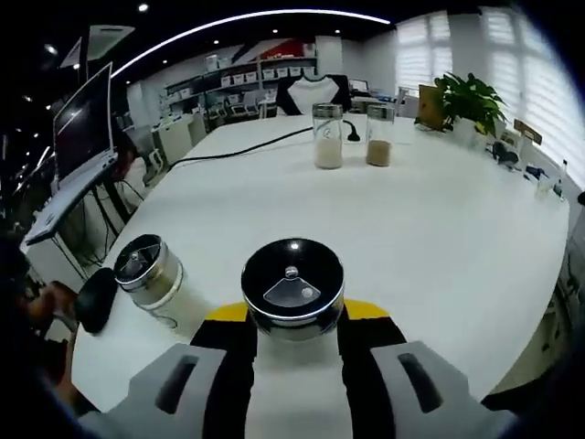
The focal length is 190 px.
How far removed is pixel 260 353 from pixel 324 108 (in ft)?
1.062

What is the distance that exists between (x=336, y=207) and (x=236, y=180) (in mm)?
158

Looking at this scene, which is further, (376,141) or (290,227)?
(376,141)

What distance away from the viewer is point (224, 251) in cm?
18.6

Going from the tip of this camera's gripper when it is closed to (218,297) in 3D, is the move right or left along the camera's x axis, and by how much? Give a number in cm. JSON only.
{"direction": "left", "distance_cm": 6.8}

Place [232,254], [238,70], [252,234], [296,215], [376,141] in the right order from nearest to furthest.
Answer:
[232,254], [252,234], [296,215], [376,141], [238,70]

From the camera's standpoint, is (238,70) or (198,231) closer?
(198,231)

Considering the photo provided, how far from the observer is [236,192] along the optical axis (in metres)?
0.261

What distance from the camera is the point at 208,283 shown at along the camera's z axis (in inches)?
6.19

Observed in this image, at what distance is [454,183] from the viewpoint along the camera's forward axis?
33.2cm

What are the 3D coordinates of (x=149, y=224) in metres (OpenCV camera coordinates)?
(-0.205, 0.010, 0.206)

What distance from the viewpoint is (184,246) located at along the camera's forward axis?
187 millimetres

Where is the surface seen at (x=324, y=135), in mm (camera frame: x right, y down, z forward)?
(42, -132, 290)

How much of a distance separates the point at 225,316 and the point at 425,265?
20.3cm

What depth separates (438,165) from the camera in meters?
0.396

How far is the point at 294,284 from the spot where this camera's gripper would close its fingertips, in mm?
44

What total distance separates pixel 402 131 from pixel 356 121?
7.27 inches

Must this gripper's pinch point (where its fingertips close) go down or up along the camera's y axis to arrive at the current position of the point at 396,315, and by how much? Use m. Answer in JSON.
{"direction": "down", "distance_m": 0.037}

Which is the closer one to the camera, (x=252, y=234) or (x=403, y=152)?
(x=252, y=234)

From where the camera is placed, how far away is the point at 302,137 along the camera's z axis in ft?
1.431

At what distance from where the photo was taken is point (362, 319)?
7.7cm

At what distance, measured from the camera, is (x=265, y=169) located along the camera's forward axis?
31.2 centimetres

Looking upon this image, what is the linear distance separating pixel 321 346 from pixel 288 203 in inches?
6.83

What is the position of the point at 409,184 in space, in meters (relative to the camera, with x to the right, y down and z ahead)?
(0.200, -0.060, 0.304)

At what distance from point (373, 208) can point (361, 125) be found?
0.452m

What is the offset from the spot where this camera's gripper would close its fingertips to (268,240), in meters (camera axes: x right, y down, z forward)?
(-0.029, -0.026, 0.075)

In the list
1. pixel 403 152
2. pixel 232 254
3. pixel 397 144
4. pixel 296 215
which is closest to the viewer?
pixel 232 254
